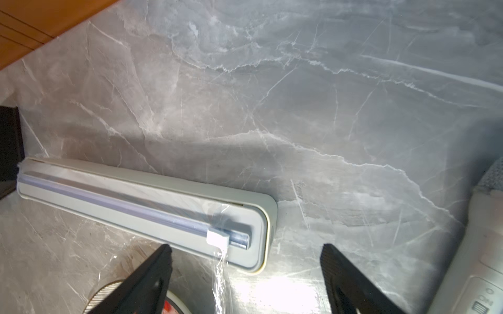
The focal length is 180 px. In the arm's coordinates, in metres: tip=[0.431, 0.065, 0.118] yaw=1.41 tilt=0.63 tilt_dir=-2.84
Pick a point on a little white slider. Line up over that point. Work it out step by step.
Little white slider: pixel (216, 239)
Spot straight below the gripper: (266, 227)
Offset right in the image ~ -0.041 m
Offset up in the image ~ -0.013 m
Image right, in the arm's axes = (cos(yaw), sin(yaw)) = (cos(1.41), sin(1.41)) = (0.160, 0.987)
Image up, in the arm's axes = (-sin(yaw), cos(yaw)) = (-0.987, 0.160)
Move = offset right * image right + offset up * image up = -0.041 * (0.160, 0.987) + (-0.013) * (-0.987, 0.160) = (0.006, -0.043) m
Target = tip + move = (0.431, 0.065) + (0.006, -0.043) = (0.437, 0.022) m
Distance to move = sqrt(0.006**2 + (-0.043)**2) = 0.043 m
Already lined up (within 0.02 m)? 0.043 >= 0.02, so no
